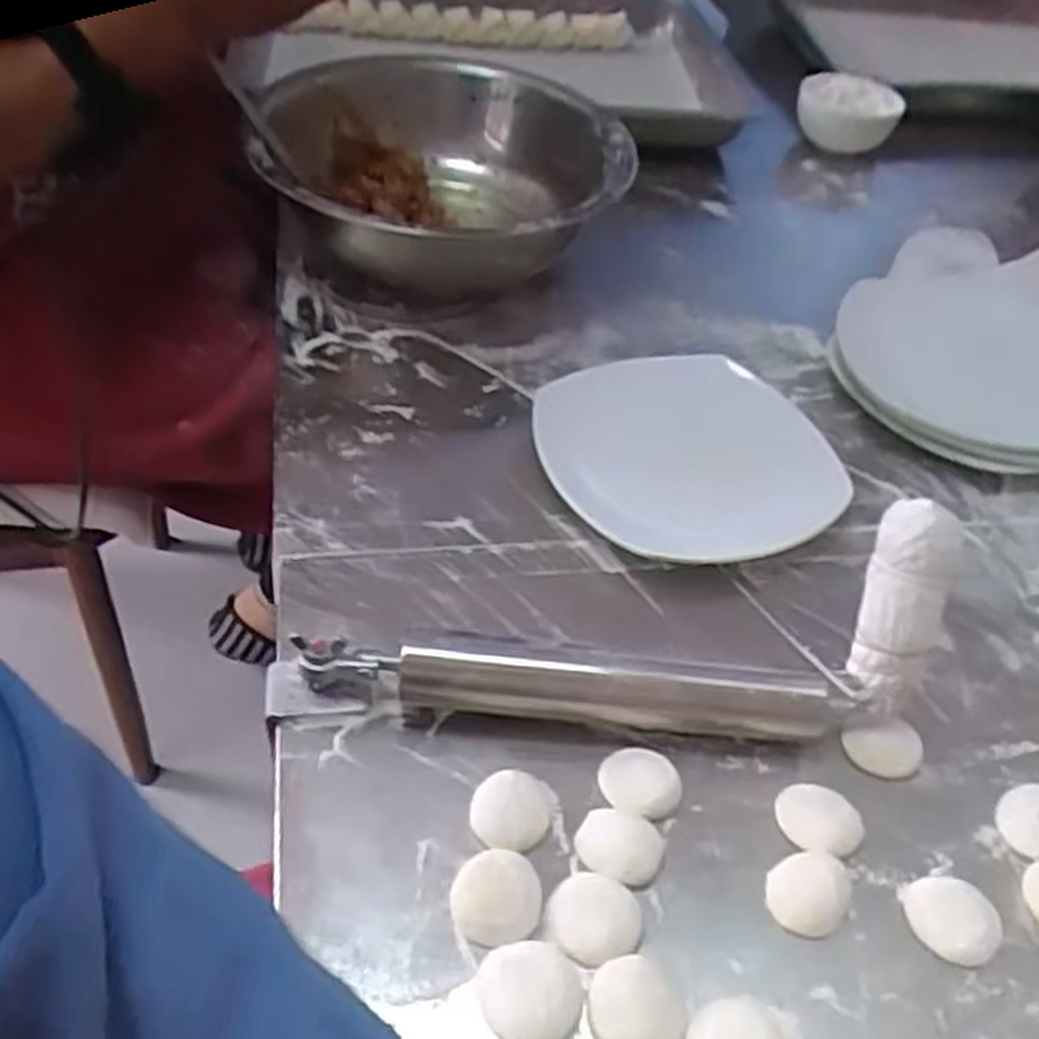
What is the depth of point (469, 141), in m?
0.665
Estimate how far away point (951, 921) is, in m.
0.412
